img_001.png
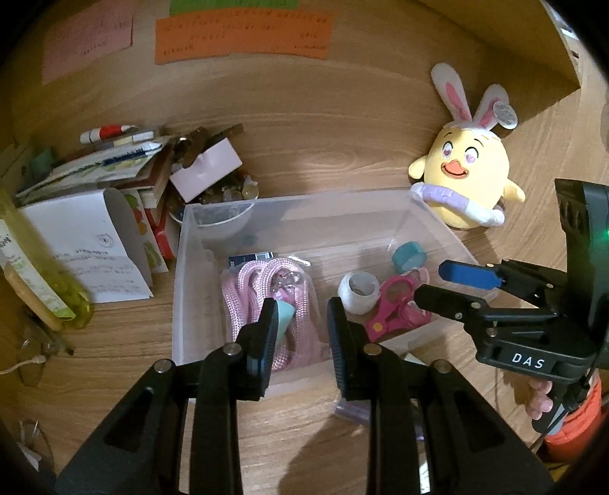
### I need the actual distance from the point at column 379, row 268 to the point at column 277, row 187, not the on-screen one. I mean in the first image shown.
About 186 millimetres.

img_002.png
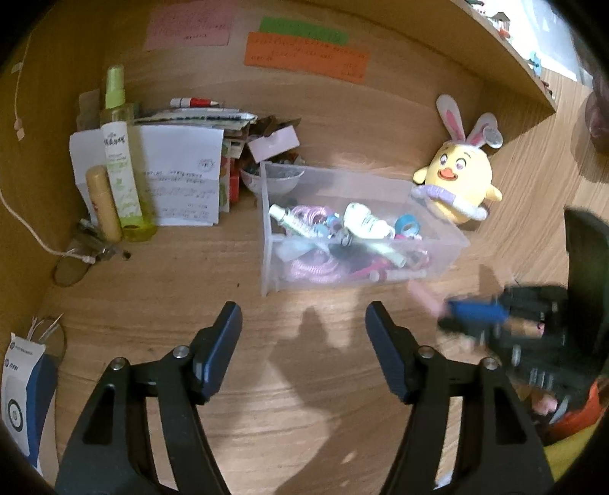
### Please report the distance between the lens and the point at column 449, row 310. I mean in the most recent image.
About 164 millimetres.

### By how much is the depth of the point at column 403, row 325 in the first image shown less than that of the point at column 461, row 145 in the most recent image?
165 millimetres.

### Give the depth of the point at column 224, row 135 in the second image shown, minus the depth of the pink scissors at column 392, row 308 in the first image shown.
49 millimetres.

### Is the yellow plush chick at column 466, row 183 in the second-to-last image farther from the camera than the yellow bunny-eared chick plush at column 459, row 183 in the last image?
Nope.

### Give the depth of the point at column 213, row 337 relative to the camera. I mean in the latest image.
About 83 millimetres.

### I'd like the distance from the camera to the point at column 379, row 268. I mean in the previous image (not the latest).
About 268 millimetres.

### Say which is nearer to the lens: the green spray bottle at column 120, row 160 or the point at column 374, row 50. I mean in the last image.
The green spray bottle at column 120, row 160.

